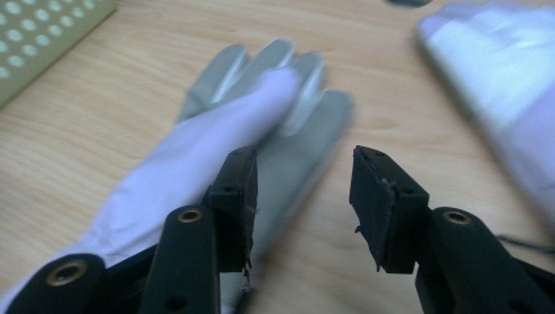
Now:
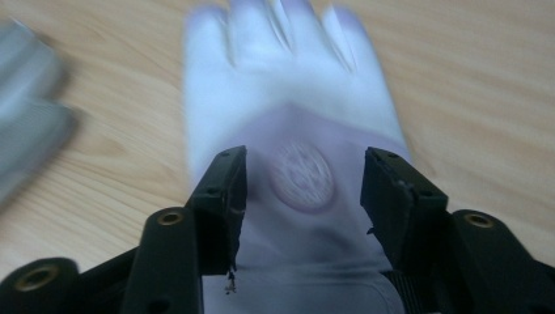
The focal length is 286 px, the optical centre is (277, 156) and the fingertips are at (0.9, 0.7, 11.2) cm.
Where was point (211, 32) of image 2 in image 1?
[459, 29]
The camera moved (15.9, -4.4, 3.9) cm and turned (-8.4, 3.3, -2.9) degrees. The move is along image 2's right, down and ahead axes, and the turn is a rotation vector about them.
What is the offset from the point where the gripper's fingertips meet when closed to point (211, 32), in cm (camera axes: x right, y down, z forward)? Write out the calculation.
Same point in image 1: (459, 29)
Lens distortion: small
With the camera's turn undone = (459, 29) rotated by (8.4, -3.3, 2.9) degrees = (457, -9)
Parallax in x = 457 - 211 = 246 px
Pixels from centre = 457 - 277 = 180 px
Depth = (focal length * move right - pixels from centre * move ahead) / parallax = (286 * 15.9 - 180 * 3.9) / 246 = (4547.4 - 702) / 246 = 3845.4 / 246 = 15.6 cm
Right of the camera = (x - centre x) * depth / focal length = (211 - 277) * 15.6 / 286 = -3.6 cm
Down from the camera = (y - centre y) * depth / focal length = (32 - 156) * 15.6 / 286 = -6.8 cm
From the fingertips = (right, down, depth) - fingertips = (-3.6, -6.8, 15.6) - (0.9, 0.7, 11.2) = (-4.5, -7.5, 4.4) cm
Would the fingertips close on that exact spot? no
